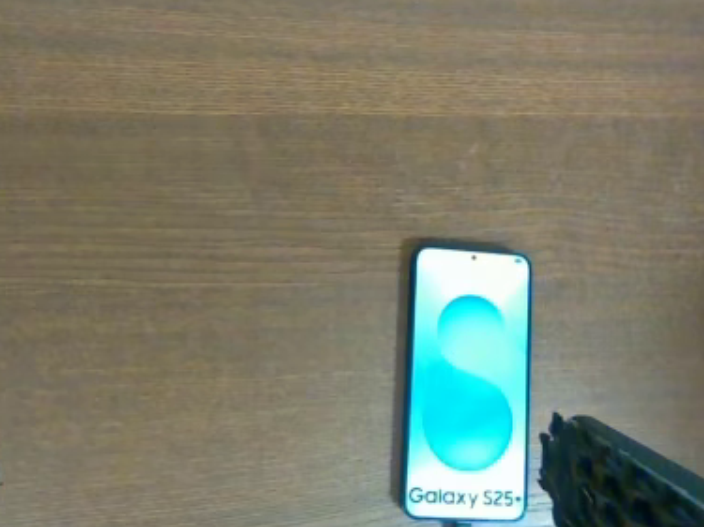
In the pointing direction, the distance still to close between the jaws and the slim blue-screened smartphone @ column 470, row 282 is 24.8 centimetres.
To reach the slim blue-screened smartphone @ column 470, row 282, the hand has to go right.
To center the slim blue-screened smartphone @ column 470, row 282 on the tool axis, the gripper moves 11.8 centimetres right and 12.1 centimetres down.
